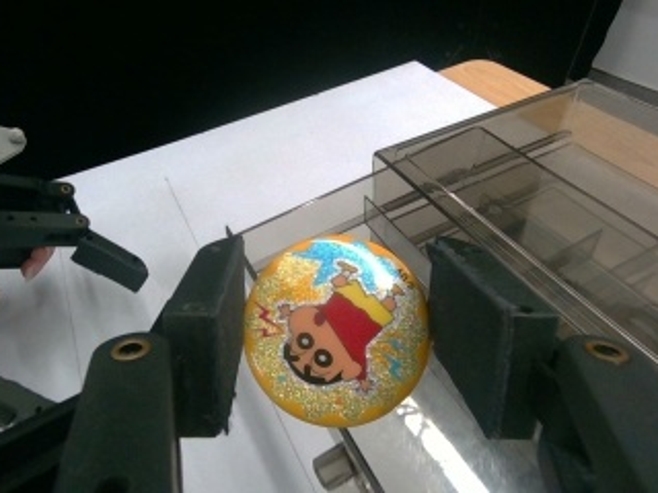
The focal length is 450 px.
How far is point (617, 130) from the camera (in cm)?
22.6
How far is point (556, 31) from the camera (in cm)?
111.5
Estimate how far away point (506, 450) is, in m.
0.190
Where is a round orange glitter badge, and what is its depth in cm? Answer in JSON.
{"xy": [336, 313], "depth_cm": 8.5}
